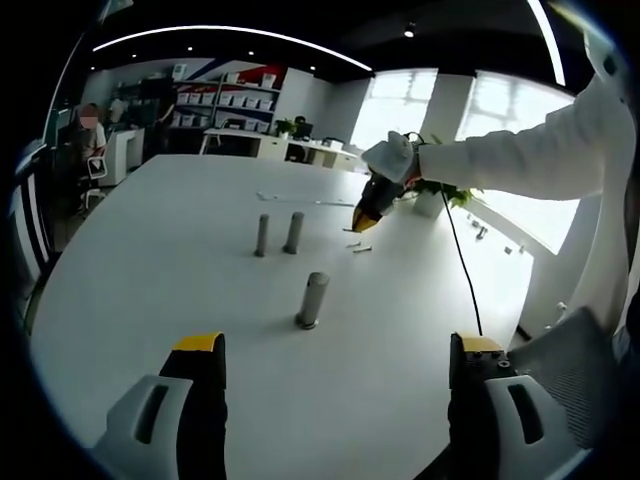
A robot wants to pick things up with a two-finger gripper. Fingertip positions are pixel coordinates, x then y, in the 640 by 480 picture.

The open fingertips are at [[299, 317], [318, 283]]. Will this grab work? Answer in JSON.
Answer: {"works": true}

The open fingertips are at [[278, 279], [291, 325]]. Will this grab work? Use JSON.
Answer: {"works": false, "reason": "misses"}

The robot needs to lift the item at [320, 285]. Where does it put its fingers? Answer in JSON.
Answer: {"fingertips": [[292, 294], [331, 307]]}

